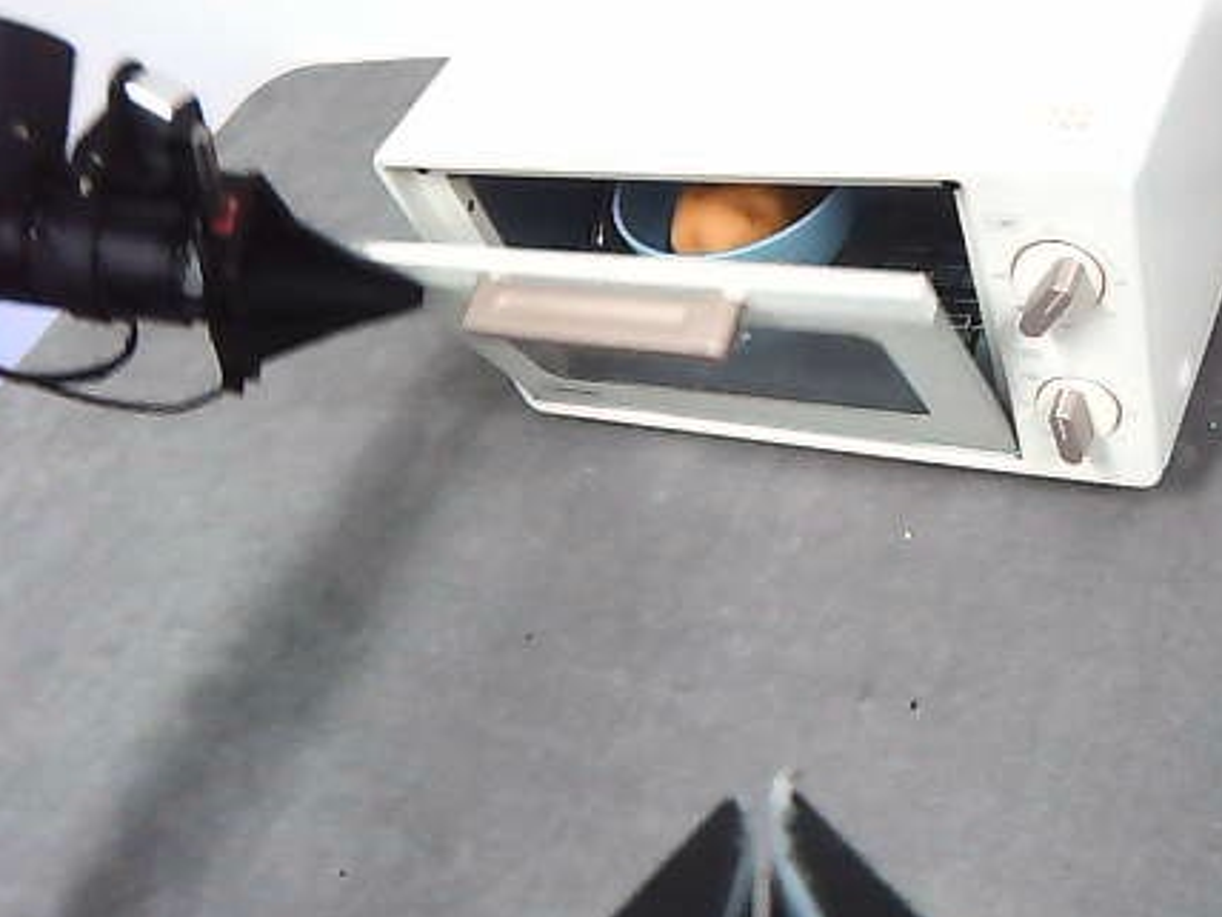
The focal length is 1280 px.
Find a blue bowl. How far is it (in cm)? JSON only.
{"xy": [817, 232], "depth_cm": 55.2}
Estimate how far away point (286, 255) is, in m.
0.571
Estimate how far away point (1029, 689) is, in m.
0.574
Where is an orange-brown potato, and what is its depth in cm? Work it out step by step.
Position in the image: (715, 212)
Endpoints: (672, 218), (795, 218)
Span in the image = 795 − 672 = 123 px
Actual span ≈ 5.6 cm
Distance from the camera = focal length × actual span ÷ span in the image = 1280 × 5.6 ÷ 123 = 58.3 cm
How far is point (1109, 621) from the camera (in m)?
0.583
